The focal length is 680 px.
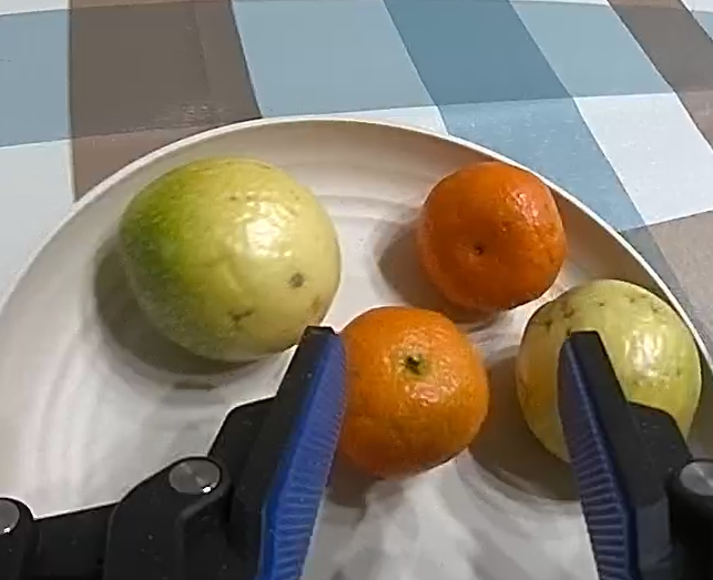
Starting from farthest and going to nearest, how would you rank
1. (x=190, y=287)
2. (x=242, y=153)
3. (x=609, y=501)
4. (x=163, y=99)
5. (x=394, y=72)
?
(x=394, y=72), (x=163, y=99), (x=242, y=153), (x=190, y=287), (x=609, y=501)

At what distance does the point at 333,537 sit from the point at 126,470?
65mm

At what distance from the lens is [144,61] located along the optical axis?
27.7cm

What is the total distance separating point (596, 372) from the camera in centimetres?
10.9

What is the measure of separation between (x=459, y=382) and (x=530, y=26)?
9.70 inches

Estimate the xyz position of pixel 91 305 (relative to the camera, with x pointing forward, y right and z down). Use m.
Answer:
(0.209, -0.085, 0.007)

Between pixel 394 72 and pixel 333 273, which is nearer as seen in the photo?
pixel 333 273

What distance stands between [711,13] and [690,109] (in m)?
0.13

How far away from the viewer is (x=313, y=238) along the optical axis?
190 mm

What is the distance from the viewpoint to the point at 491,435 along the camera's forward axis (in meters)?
0.23

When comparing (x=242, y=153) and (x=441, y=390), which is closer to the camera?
(x=441, y=390)

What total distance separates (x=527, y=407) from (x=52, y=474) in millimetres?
146

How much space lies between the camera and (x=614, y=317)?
0.19 meters

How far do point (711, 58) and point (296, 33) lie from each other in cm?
27.9

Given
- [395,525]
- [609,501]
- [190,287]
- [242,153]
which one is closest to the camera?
[609,501]

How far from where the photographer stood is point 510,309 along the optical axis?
0.23m

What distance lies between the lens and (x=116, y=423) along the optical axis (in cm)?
20.1

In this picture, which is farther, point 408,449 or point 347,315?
point 347,315

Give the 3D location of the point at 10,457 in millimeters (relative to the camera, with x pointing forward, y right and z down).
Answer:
(172, -98, 51)

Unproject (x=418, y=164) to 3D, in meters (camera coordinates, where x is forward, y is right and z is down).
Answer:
(0.253, 0.023, -0.047)

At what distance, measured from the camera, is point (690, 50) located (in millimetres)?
387

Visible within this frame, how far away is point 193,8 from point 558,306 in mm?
218

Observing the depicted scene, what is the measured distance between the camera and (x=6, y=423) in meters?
0.17
